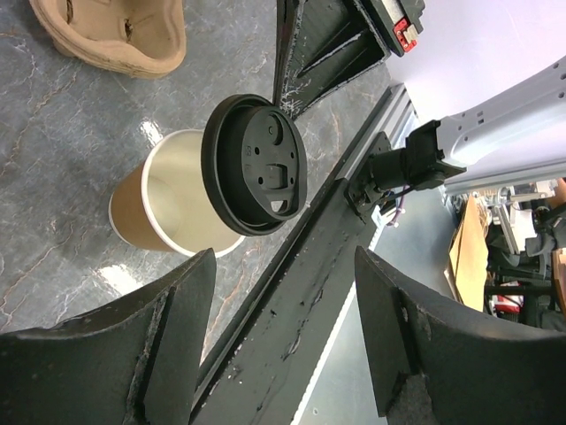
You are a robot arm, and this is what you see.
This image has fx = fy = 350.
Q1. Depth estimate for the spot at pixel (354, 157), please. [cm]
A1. Somewhere near 56.7 cm.

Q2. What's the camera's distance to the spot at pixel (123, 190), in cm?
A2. It's about 24.4 cm away.

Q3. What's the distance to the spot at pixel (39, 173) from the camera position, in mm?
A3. Depth: 243 mm.

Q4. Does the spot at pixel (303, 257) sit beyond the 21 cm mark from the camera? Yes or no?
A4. yes

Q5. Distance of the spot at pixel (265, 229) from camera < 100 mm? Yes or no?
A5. no

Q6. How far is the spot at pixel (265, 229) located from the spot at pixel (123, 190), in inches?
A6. That's roughly 4.4 in.

